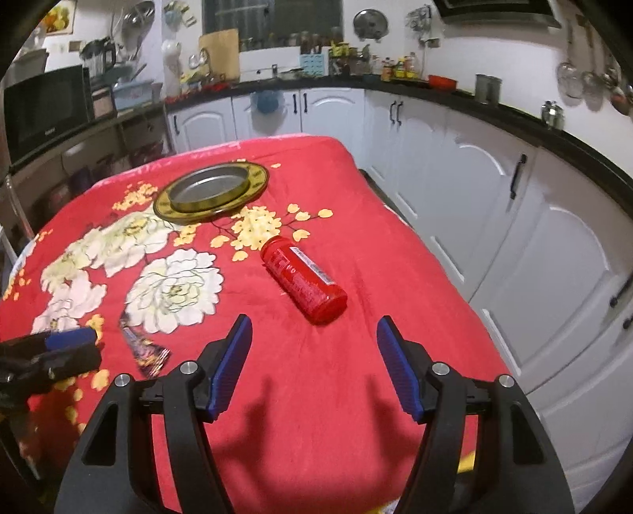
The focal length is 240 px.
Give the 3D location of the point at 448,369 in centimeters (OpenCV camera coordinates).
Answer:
(4.8, 4.0, 7.2)

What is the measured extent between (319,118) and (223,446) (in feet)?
5.120

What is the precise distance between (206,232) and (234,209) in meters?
0.053

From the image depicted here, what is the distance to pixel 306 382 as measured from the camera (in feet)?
0.496

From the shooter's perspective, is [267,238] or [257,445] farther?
[267,238]

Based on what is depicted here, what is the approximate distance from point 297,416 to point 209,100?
157.2 cm

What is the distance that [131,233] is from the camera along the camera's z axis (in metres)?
0.270

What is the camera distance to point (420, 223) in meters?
0.997

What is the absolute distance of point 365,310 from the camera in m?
0.193

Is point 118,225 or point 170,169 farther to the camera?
point 170,169

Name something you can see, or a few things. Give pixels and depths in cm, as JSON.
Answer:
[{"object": "wrapper", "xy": [144, 348], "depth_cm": 15.8}, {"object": "bottle", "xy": [304, 284], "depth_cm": 19.1}]

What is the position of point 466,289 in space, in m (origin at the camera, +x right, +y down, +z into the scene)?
(0.530, 0.103, 0.725)

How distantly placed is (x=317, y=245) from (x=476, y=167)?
64.5 centimetres

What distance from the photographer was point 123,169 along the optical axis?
804mm

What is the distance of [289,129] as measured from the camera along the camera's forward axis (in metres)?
1.339

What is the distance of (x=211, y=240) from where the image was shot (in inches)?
10.48

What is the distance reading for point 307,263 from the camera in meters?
0.206

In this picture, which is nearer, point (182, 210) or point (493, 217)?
point (182, 210)
